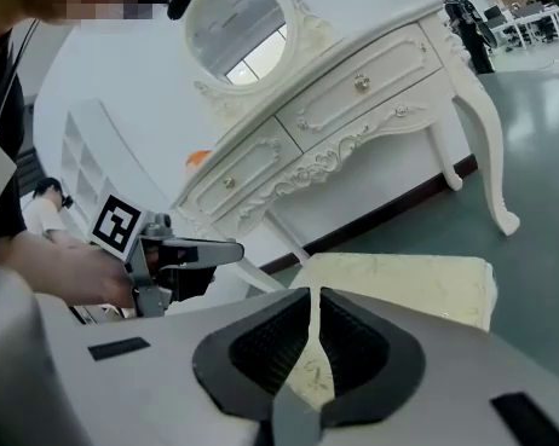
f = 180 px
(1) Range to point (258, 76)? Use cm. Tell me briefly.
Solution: The depth is 65.3 cm.
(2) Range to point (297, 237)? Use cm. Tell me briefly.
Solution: The depth is 112.1 cm.
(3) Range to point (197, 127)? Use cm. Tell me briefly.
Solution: The depth is 83.8 cm.
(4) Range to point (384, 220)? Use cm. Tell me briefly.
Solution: The depth is 90.8 cm.
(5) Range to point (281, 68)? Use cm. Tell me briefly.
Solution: The depth is 59.0 cm.
